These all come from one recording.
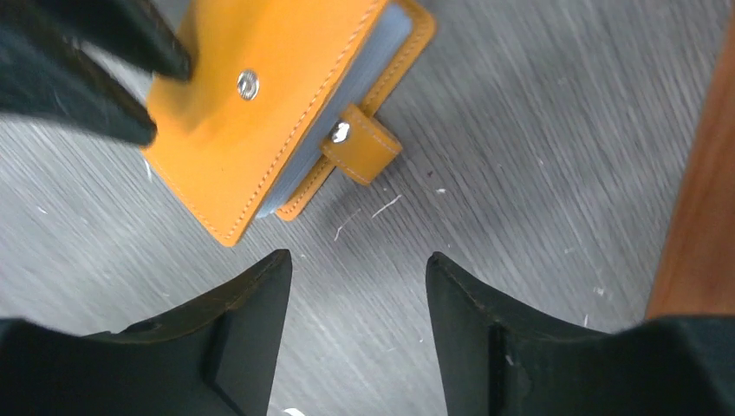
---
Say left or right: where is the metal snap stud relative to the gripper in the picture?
Left.
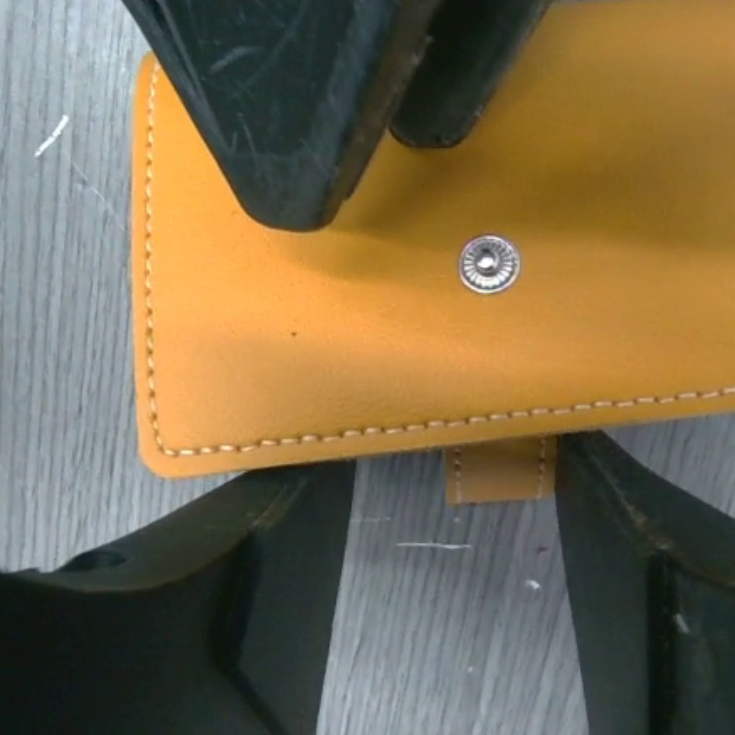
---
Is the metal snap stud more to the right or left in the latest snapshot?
Right.
